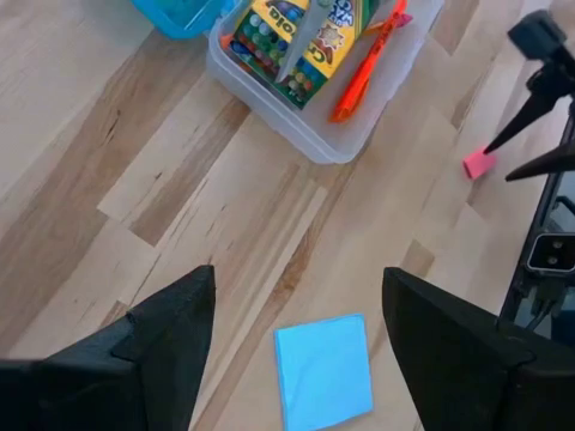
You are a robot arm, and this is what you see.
The offset in depth of the red pen at (365, 66) relative to the crayon box at (324, 50) is 1.9 inches.
The offset in depth of pixel (394, 171) relative to the light-blue notepad at (327, 371) is 2.1 inches.
The offset in depth of pixel (300, 382) relative to pixel (32, 131) is 2.3 inches.
In this photo, of pixel (383, 359) and pixel (470, 165), the more distant one is pixel (470, 165).
From the lens, pixel (516, 204) is about 16.6 inches away.
The distance between the camera and pixel (534, 271) comes out to 15.3 inches.
In the real scene, the crayon box at (324, 50) and pixel (470, 165) are separated by 7.9 inches, point to point.
